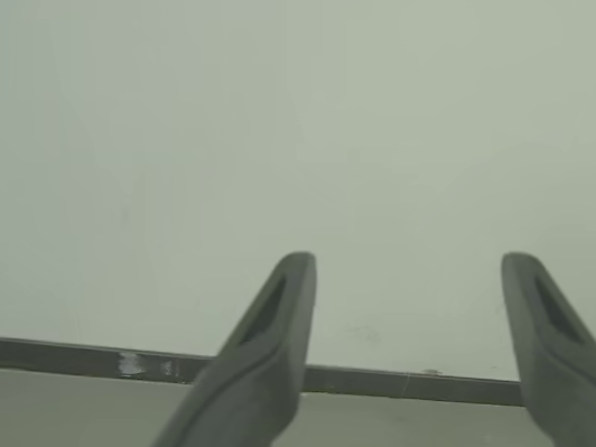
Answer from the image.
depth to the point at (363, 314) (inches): 27
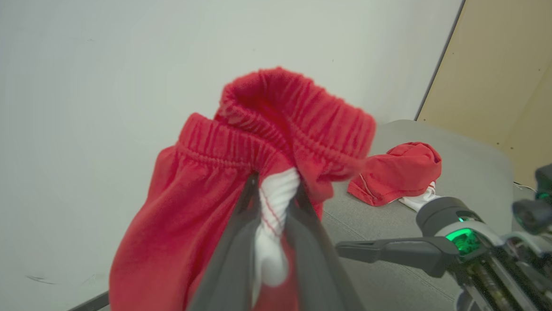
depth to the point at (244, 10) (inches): 18
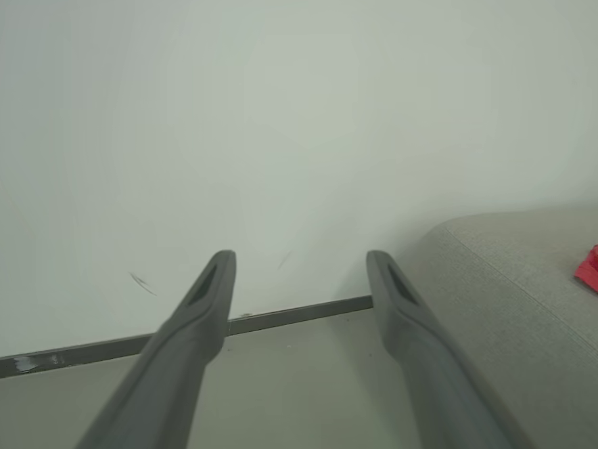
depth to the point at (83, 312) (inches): 22
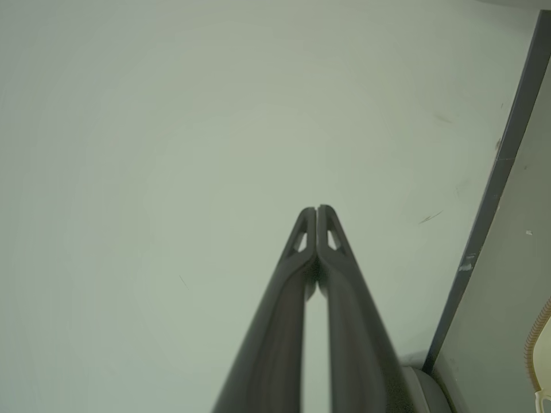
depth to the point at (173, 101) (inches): 18
